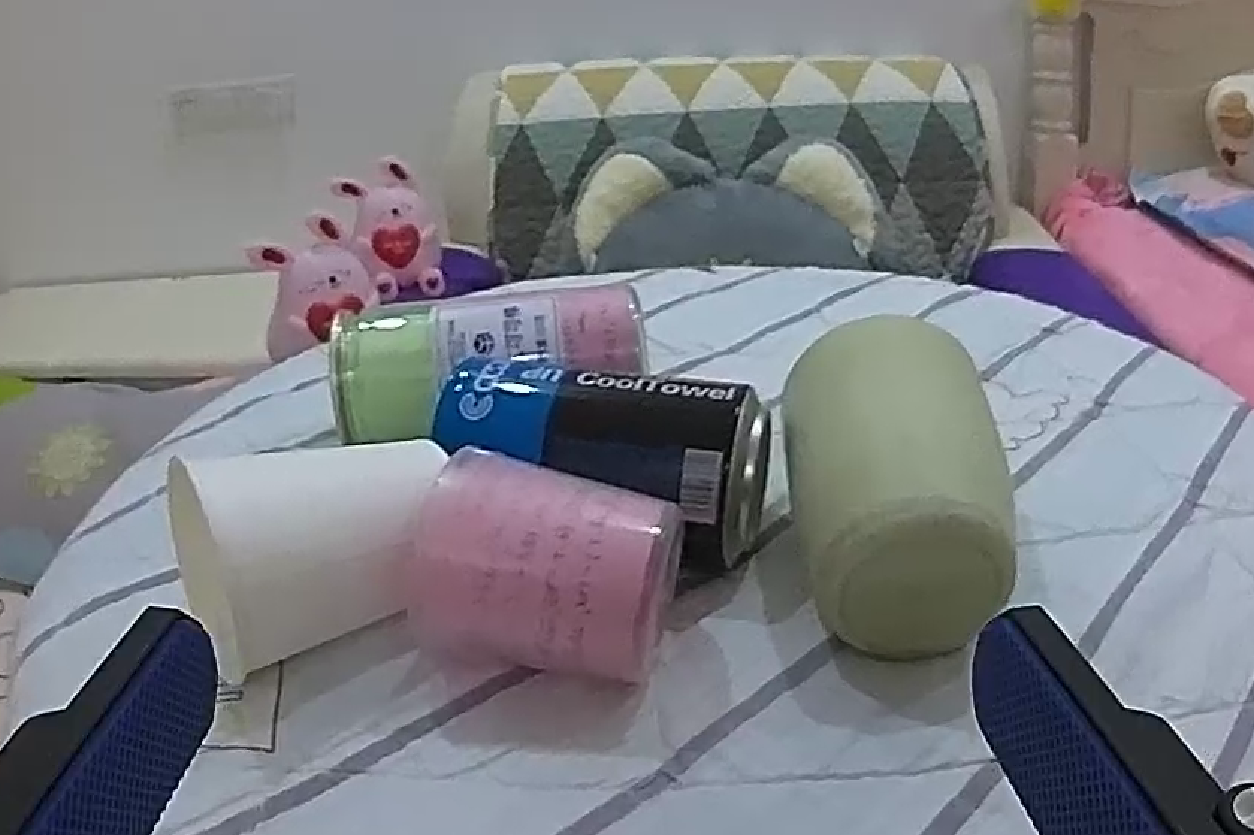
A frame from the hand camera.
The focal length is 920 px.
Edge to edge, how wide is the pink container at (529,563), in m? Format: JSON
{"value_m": 0.072}
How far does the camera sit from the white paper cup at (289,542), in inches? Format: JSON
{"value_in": 10.0}
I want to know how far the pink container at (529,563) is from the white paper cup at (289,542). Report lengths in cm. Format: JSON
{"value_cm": 7.1}
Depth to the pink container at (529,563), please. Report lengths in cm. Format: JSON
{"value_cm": 24.6}
